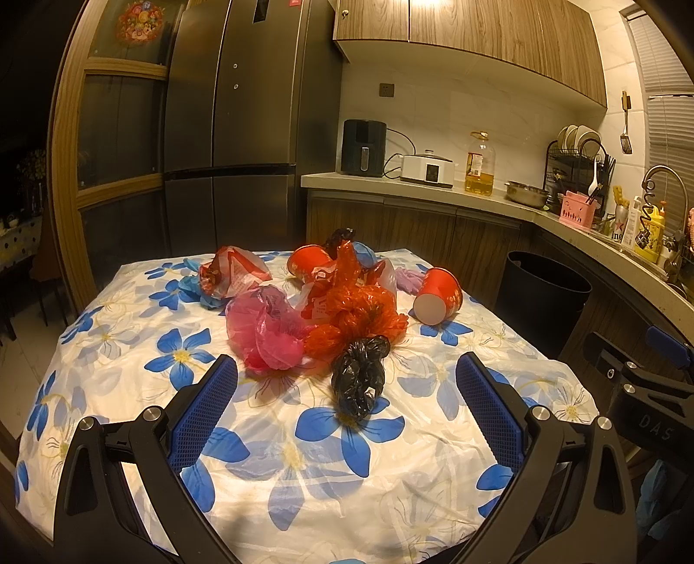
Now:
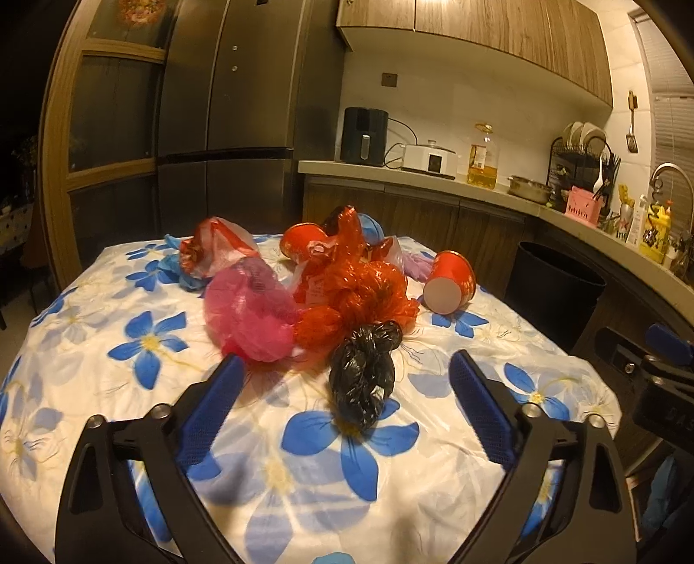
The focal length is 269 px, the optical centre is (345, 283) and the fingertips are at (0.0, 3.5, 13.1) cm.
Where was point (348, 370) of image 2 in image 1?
[345, 375]
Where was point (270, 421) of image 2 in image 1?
[286, 415]
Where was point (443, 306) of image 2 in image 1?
[430, 318]
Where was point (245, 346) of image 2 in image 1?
[267, 359]
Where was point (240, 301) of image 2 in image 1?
[262, 325]
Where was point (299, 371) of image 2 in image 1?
[308, 376]
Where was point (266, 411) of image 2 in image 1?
[282, 408]
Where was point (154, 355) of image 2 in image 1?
[187, 367]
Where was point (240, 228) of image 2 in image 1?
[253, 255]
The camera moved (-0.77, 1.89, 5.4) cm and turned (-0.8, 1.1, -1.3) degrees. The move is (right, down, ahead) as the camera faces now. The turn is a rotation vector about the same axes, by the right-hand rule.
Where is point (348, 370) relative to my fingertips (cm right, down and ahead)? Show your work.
Match in image 1: (345, 375)
Lens distortion: small
Corrected for the turn = (345, 375) rotated by (0.8, -1.1, 1.3) degrees = (338, 371)
Parallax in x = 338 - 348 = -10 px
Pixels from centre = 338 - 345 = -7 px
Depth = (focal length * move right - pixels from centre * move ahead) / parallax = (269 * (-0.77) - (-7) * 5.4) / (-10) = (-207.13 - (-37.8)) / (-10) = -169.33 / (-10) = 16.9 cm
Right of the camera = (x - centre x) * depth / focal length = (348 - 345) * 16.9 / 269 = 0.2 cm
Down from the camera = (y - centre y) * depth / focal length = (370 - 283) * 16.9 / 269 = 5.5 cm
Offset = (right, down, depth) - fingertips = (0.2, 5.5, 16.9) - (0.0, 3.5, 13.1) = (0.2, 2.0, 3.8) cm
Between the fingers? no
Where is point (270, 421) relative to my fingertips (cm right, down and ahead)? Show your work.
Match in image 1: (286, 415)
Lens distortion: significant, but it mostly cancels in the depth
Corrected for the turn = (286, 415) rotated by (0.8, -1.1, 1.3) degrees = (278, 410)
Parallax in y = 410 - 421 = -11 px
Pixels from centre = 410 - 283 = 127 px
Depth = (focal length * move down - pixels from centre * move ahead) / parallax = (269 * 1.89 - 127 * 5.4) / (-11) = (508.41 - 685.8) / (-11) = -177.39 / (-11) = 16.1 cm
Right of the camera: about -5.2 cm
Down from the camera: about 9.3 cm
Offset = (right, down, depth) - fingertips = (-5.2, 9.3, 16.1) - (0.0, 3.5, 13.1) = (-5.2, 5.8, 3.0) cm
Between the fingers? no
